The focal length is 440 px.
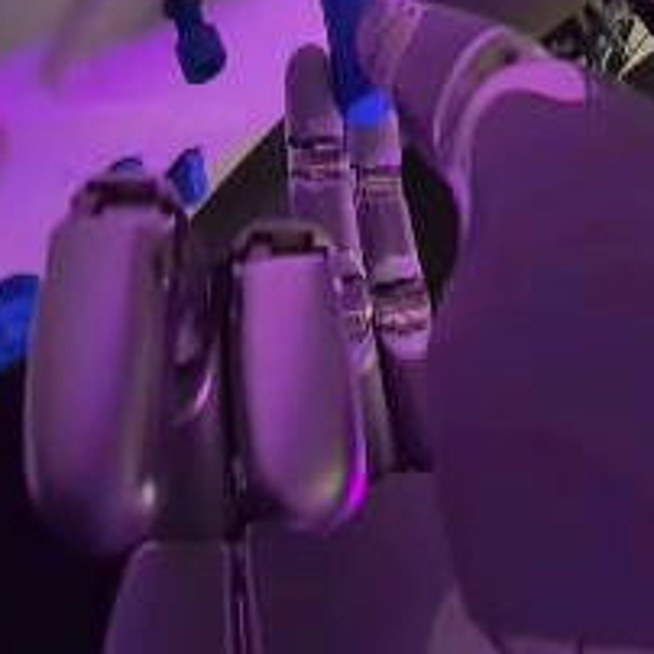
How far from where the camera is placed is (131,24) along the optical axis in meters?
0.111

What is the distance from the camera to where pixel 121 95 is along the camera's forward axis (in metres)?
0.139

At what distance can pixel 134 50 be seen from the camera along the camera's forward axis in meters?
0.122

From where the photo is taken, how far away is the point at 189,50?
11.0 cm

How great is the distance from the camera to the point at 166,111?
16.7cm

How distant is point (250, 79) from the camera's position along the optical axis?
0.187 metres

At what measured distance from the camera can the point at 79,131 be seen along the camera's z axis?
14.2 centimetres

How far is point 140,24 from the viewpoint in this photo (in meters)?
0.113
